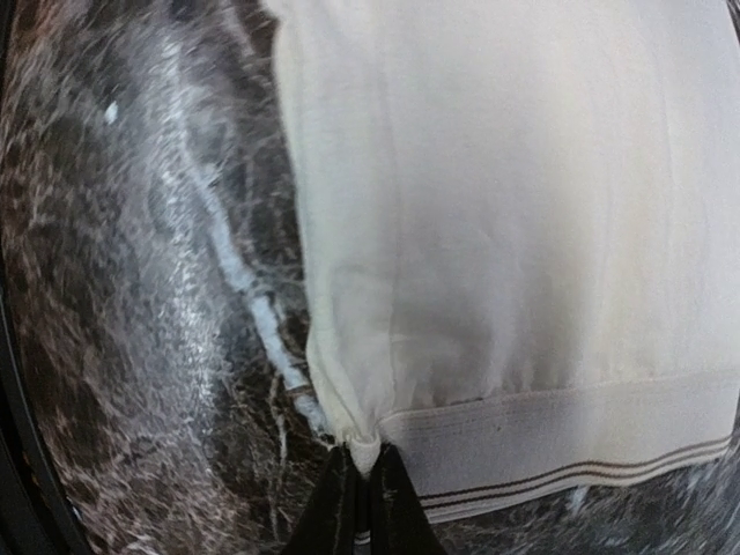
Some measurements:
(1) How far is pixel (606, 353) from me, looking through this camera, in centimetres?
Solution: 9.9 centimetres
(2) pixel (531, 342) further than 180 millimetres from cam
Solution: nope
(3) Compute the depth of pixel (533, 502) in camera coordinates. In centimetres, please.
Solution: 10.6 centimetres
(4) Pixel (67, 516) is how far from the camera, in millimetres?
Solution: 89 millimetres
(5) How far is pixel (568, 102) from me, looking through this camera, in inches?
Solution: 3.6 inches
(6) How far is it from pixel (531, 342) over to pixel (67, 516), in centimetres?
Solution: 15.3 centimetres
